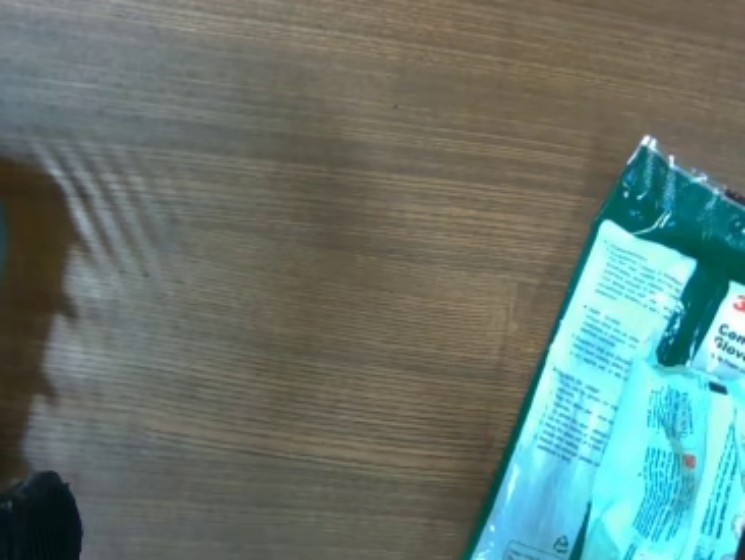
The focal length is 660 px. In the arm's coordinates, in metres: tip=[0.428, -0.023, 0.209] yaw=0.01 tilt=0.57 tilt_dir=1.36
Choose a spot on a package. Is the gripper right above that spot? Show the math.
Package: pixel (707, 282)
Spot straight below the gripper: (383, 392)
Offset right in the picture ~ 0.158 m
Offset up in the picture ~ 0.054 m
Picture right, in the arm's axes = (cos(yaw), sin(yaw)) = (cos(0.01), sin(0.01)) = (1.000, 0.010)
Picture up, in the arm's axes = (-sin(yaw), cos(yaw)) = (-0.010, 1.000)
Move = offset right * picture right + offset up * picture up = 0.158 * (1.000, 0.010) + 0.054 * (-0.010, 1.000) = (0.157, 0.056) m
Goal = tip + move = (0.428, -0.023) + (0.157, 0.056) = (0.585, 0.033) m
Distance to move = sqrt(0.157**2 + 0.056**2) = 0.167 m
Lined up (within 0.02 m)? 0.167 >= 0.02, so no
